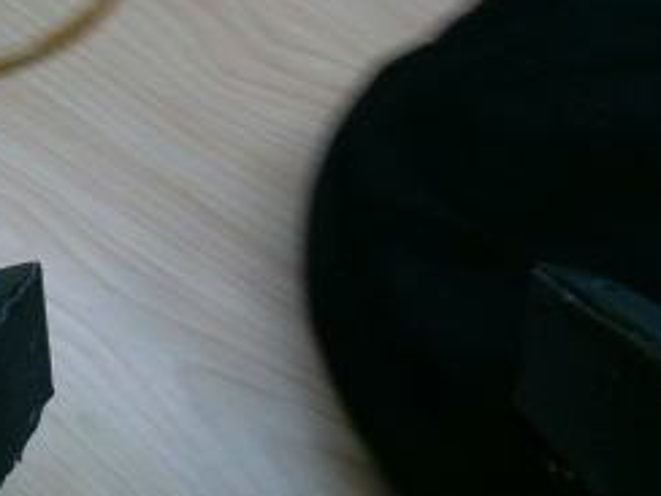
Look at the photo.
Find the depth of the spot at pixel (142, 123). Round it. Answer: 18 centimeters.
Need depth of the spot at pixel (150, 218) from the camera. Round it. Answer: 17 centimeters.
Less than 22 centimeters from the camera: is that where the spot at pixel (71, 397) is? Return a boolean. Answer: True
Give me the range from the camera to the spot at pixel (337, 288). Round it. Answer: 16 centimeters.
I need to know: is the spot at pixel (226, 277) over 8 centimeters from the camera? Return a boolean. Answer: True
